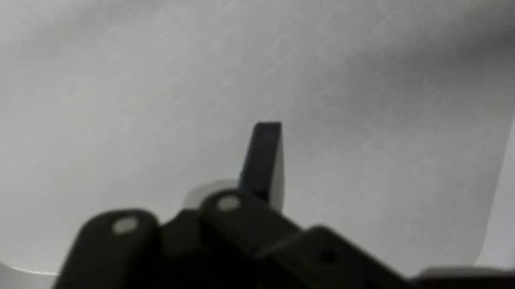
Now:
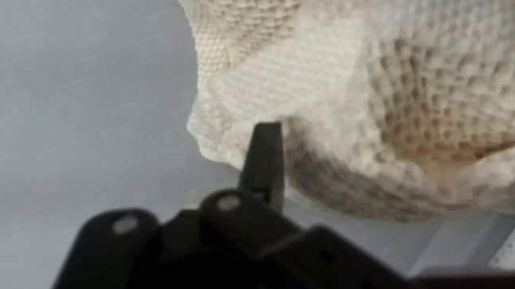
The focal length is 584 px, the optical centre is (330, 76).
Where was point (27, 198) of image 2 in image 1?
out of view
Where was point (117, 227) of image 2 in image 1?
on the gripper
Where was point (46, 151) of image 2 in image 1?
out of view
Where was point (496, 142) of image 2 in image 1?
out of view
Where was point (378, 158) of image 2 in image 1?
out of view
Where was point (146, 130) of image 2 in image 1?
out of view
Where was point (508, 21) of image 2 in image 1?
out of view
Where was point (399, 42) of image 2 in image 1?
out of view
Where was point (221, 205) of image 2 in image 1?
on the gripper
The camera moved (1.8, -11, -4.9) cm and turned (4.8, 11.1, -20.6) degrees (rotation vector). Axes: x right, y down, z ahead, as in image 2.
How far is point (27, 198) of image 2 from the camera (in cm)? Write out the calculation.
Match in image 1: out of view, so can't triangulate
Depth ≈ 26.7 cm
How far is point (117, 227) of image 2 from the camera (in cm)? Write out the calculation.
Match in image 1: it moves with the camera, so can't triangulate
Depth ≈ 10.5 cm
